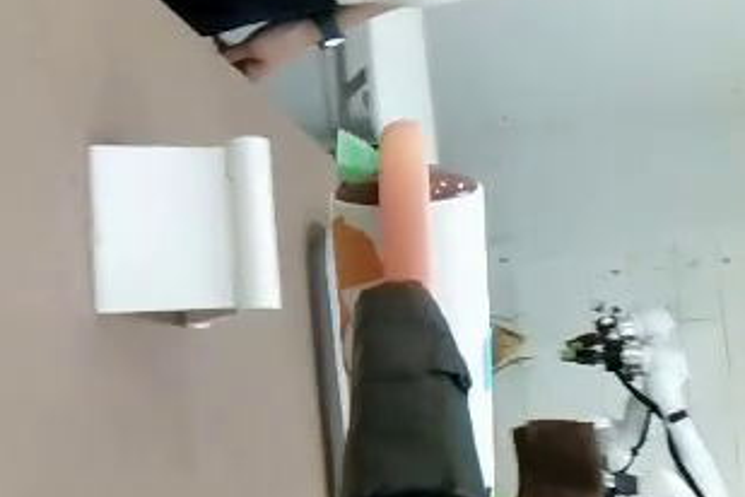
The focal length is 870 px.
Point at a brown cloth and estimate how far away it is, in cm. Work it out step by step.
Location: (562, 483)
Edge pixels: (519, 480), (603, 480)
Size in the image = 603 - 519 = 84 px
Real size ≈ 11.3 cm
Distance from the camera = focal length × real size / size in the image = 870 × 11.3 / 84 = 117.0 cm
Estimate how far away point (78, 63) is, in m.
0.486
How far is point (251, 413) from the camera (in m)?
0.716
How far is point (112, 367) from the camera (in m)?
0.504
